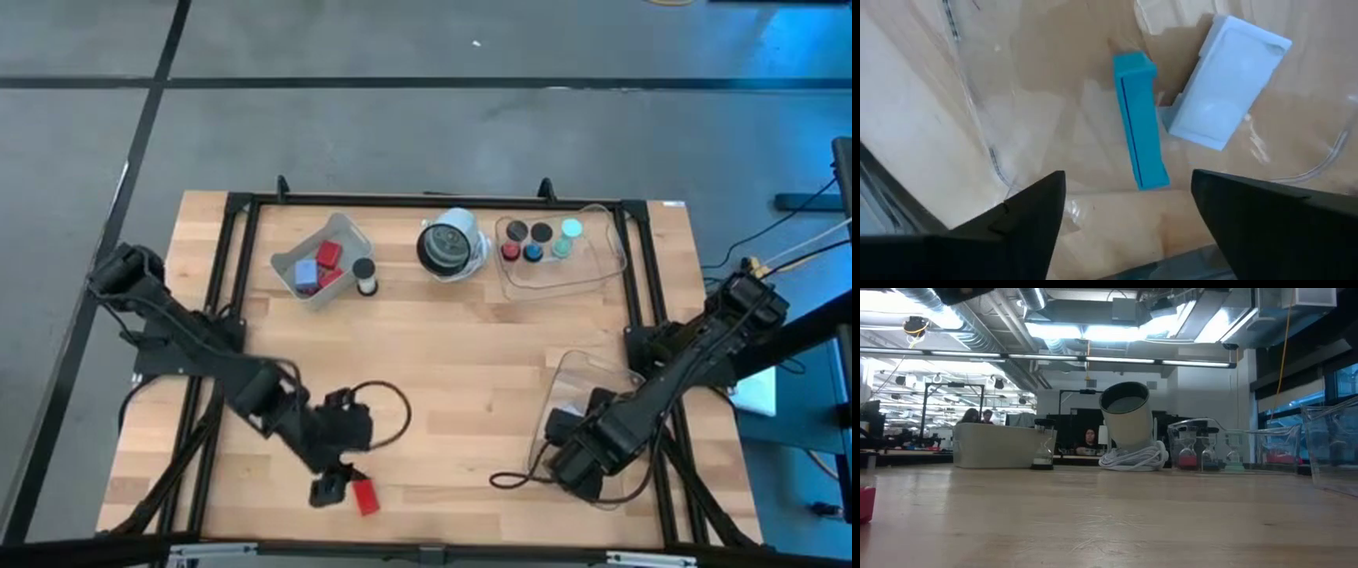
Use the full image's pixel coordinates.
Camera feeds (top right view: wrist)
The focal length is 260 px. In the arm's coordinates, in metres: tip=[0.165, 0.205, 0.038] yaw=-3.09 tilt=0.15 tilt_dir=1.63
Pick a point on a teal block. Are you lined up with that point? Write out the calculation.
Teal block: at (1137, 124)
Where the gripper would land: (1129, 163)
Offset right in the image ≈ 0.002 m
Offset up in the image ≈ 0.021 m
Image right, in the arm's axes = (cos(yaw), sin(yaw)) = (cos(-3.09), sin(-3.09)) = (-0.999, -0.052)
Image up, in the arm's axes = (-sin(yaw), cos(yaw)) = (0.052, -0.999)
Move = offset right × image right + offset up × image up = 0.002 × (-0.999, -0.052) + 0.021 × (0.052, -0.999) = (-0.001, -0.021) m
New position = tip + move = (0.165, 0.205) + (-0.001, -0.021) = (0.164, 0.184) m
Length of the move = √((-0.001)² + (-0.021)²) = 0.021 m
Lined up (within 0.02 m)? 0.021 ≥ 0.02, so no
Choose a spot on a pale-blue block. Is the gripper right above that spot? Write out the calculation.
Pale-blue block: at (1226, 81)
Where the gripper would land: (1129, 163)
Offset right in the image ≈ 0.046 m
Offset up in the image ≈ 0.034 m
Image right, in the arm's axes = (cos(yaw), sin(yaw)) = (cos(-3.09), sin(-3.09)) = (-0.999, -0.052)
Image up, in the arm's axes = (-sin(yaw), cos(yaw)) = (0.052, -0.999)
Move = offset right × image right + offset up × image up = 0.046 × (-0.999, -0.052) + 0.034 × (0.052, -0.999) = (-0.044, -0.036) m
New position = tip + move = (0.165, 0.205) + (-0.044, -0.036) = (0.121, 0.169) m
Length of the move = √((-0.044)² + (-0.036)²) = 0.057 m
Lined up (within 0.02 m)? 0.057 ≥ 0.02, so no
